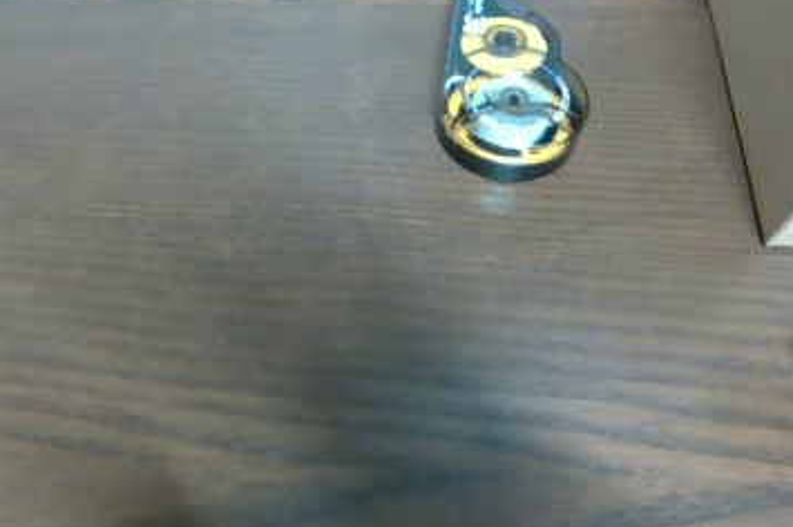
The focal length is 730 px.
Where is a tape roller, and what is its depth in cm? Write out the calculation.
Pixel: (512, 108)
Endpoints: (444, 62), (581, 85)
Apparent span = sqrt((581 - 444)^2 + (85 - 62)^2) = 139 px
True span ≈ 4.5 cm
Depth = focal length * true span / apparent span = 730 * 4.5 / 139 = 23.6 cm
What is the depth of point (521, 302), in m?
0.208
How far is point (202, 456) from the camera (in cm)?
18.8
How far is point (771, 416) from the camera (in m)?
0.190
